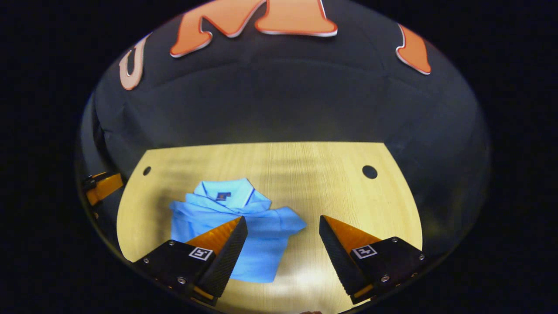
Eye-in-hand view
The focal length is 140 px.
i need the depth for the surface at (211, 73)
Use m.
0.232 m.
Depth reading at the shirt @ (205, 213)? Use m.
Somewhere near 0.275 m.
Checking: how far is the surface at (376, 137) from my camera right now? Use m.
I'd say 0.424 m.
How far from the surface at (376, 137) is the shirt @ (205, 213)? Use m.
Just about 0.606 m.
Is the surface at (354, 118) further back in the scene than the surface at (221, 215)?
yes
